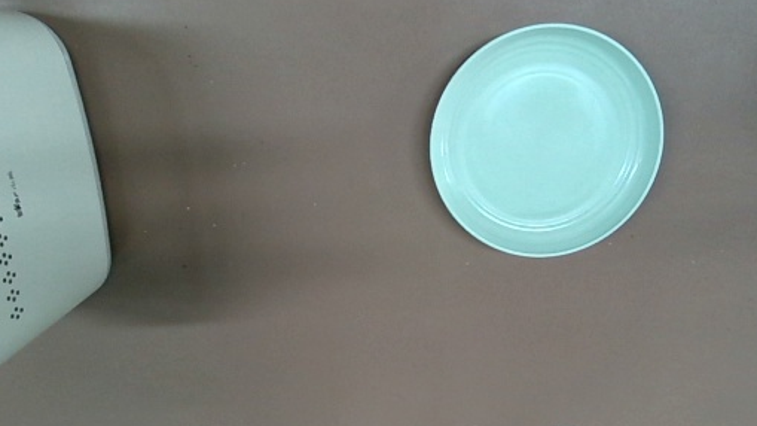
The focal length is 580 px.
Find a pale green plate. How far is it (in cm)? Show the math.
Pixel: (546, 137)
Endpoints: (430, 140), (662, 140)
Size in the image = 662 - 430 = 232 px
Real size ~ 19.8 cm
Depth = focal length * real size / size in the image = 580 * 19.8 / 232 = 49.5 cm
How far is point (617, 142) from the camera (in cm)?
50.1
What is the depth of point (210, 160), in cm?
50.9
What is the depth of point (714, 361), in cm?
57.9
